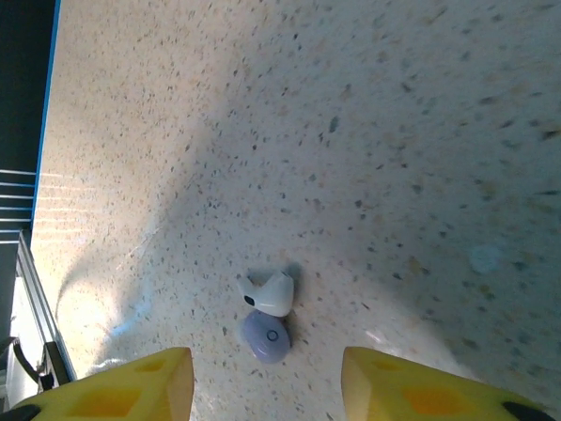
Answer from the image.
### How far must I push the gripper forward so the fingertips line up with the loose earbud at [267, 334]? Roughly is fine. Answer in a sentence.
Along where the gripper points, the separation between its tips and the loose earbud at [267, 334] is 0.04 m.

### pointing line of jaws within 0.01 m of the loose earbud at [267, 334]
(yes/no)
No.

